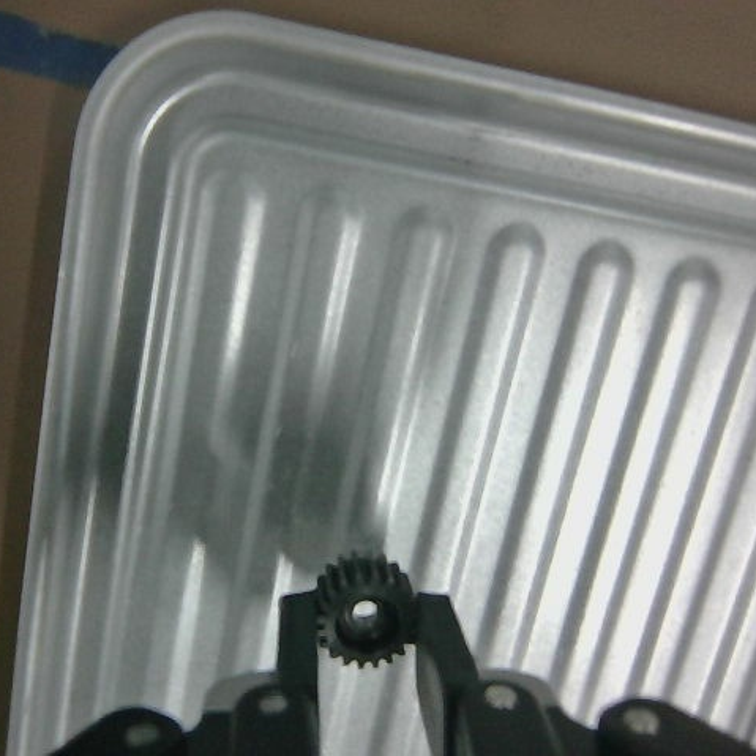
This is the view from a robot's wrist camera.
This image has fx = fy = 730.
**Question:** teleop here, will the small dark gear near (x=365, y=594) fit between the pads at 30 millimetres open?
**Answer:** yes

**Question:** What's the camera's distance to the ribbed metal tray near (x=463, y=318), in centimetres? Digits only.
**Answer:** 16.1

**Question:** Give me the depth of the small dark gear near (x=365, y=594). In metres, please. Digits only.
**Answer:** 0.153

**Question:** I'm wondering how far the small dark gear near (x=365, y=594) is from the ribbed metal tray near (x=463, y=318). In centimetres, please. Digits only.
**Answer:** 6.3

